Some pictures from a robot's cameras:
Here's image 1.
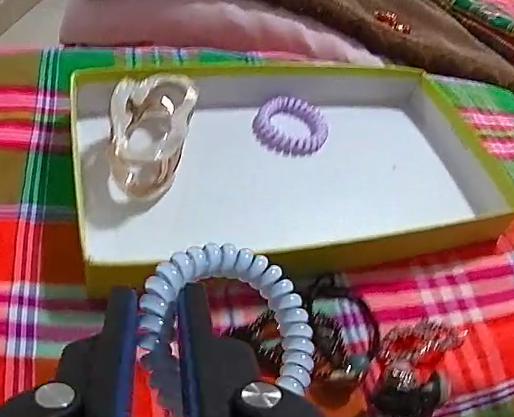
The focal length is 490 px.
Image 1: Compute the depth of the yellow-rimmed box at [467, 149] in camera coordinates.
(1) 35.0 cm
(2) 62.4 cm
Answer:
(1) 35.0 cm
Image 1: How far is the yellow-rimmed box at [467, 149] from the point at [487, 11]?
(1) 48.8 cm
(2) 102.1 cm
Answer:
(1) 48.8 cm
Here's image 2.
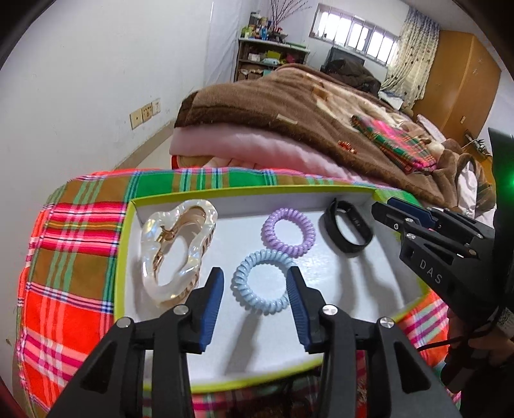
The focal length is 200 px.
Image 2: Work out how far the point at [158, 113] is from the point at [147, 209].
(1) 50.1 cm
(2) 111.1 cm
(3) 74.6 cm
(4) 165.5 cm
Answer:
(2) 111.1 cm
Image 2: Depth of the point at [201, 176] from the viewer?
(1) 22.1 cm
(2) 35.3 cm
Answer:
(1) 22.1 cm
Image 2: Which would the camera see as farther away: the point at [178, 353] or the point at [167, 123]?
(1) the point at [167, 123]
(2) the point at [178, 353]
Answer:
(1) the point at [167, 123]
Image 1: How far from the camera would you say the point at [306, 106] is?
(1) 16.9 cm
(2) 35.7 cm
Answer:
(2) 35.7 cm
